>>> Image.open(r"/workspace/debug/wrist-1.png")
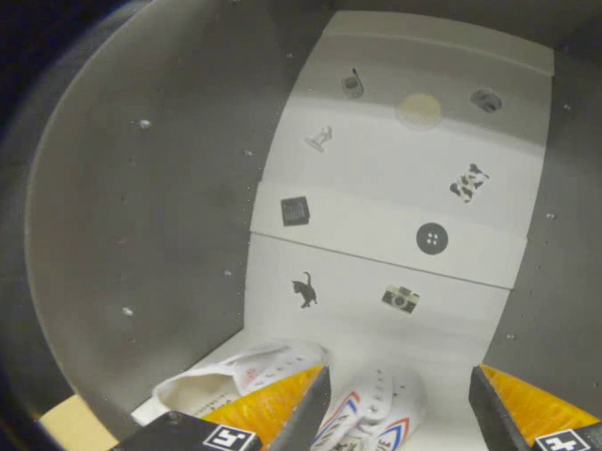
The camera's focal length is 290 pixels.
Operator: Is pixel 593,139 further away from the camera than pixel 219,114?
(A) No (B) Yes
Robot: A
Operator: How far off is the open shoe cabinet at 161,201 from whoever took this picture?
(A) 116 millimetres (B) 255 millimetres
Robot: B
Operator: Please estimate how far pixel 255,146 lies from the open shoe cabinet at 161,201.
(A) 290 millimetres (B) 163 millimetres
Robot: B
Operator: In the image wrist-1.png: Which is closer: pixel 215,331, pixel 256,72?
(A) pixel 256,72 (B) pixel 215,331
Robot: A
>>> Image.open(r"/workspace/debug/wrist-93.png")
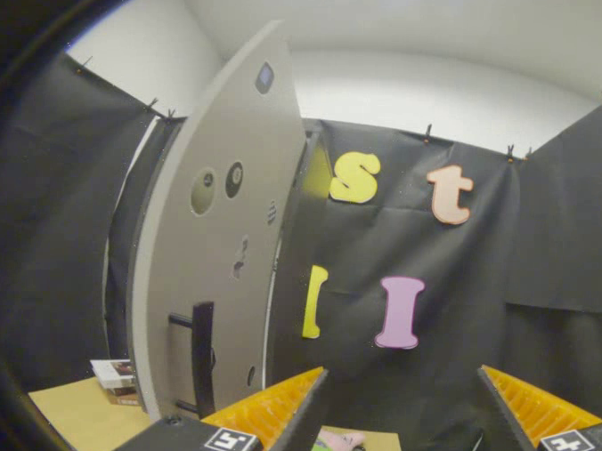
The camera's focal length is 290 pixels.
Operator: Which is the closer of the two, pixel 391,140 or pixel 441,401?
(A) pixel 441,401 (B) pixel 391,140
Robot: A
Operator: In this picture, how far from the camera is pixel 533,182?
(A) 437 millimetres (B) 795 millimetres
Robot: B
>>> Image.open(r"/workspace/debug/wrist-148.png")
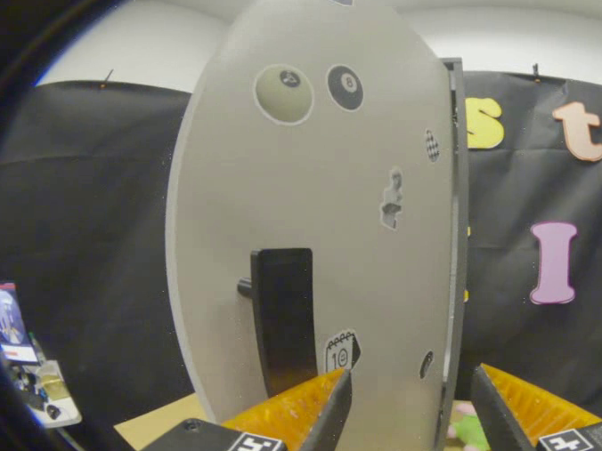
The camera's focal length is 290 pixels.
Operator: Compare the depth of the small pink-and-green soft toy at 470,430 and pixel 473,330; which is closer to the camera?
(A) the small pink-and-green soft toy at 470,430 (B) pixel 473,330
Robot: A
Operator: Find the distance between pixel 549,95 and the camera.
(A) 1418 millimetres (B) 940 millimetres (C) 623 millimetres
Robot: C
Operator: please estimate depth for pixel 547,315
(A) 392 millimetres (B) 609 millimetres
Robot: B
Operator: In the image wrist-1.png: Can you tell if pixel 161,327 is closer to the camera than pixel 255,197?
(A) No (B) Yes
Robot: B
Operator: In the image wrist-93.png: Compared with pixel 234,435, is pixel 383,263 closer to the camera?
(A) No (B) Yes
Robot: A
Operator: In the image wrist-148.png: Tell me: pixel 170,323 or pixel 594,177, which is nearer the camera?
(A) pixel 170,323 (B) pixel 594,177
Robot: B
